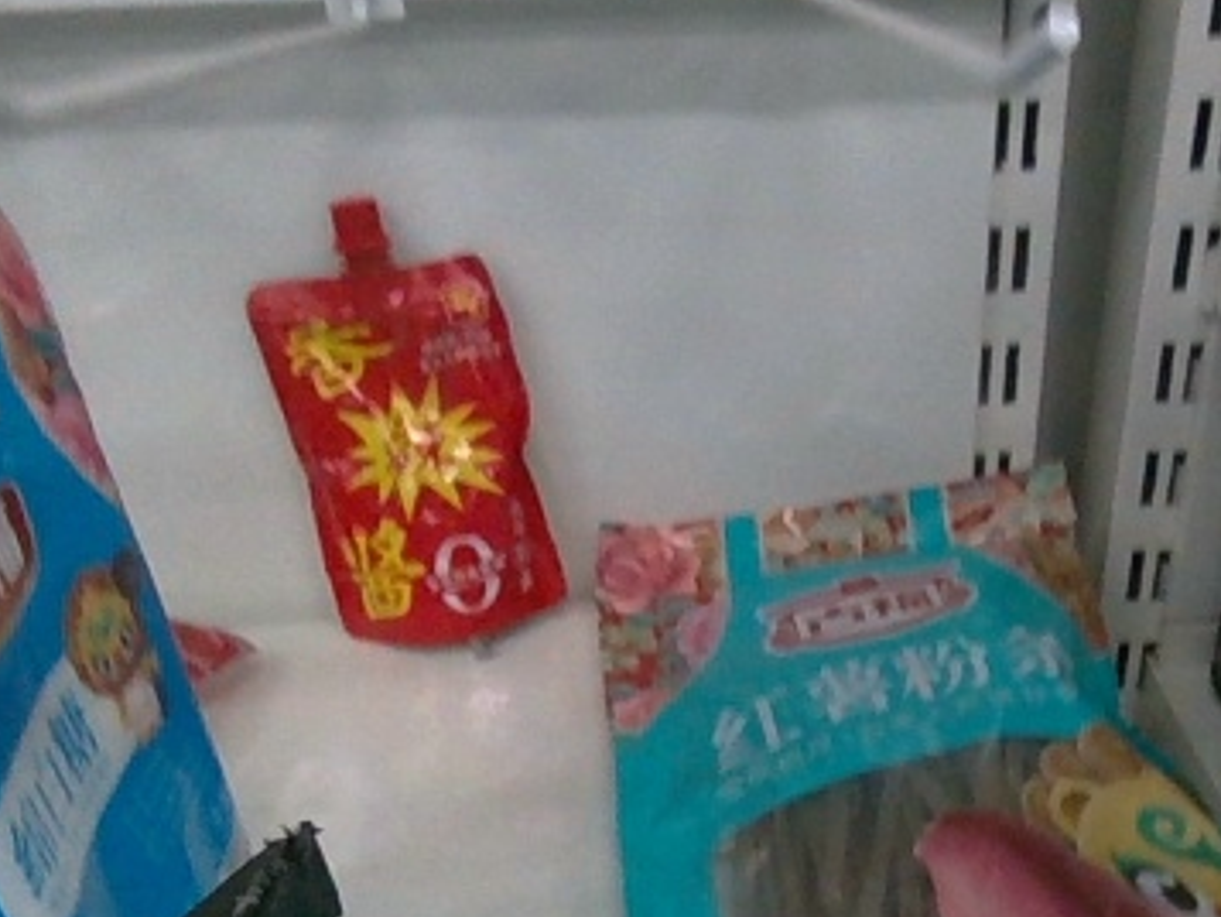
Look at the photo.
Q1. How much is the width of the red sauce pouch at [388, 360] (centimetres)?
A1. 9.1

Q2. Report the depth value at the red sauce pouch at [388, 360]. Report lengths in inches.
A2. 20.5

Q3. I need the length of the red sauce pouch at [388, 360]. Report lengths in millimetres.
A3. 173

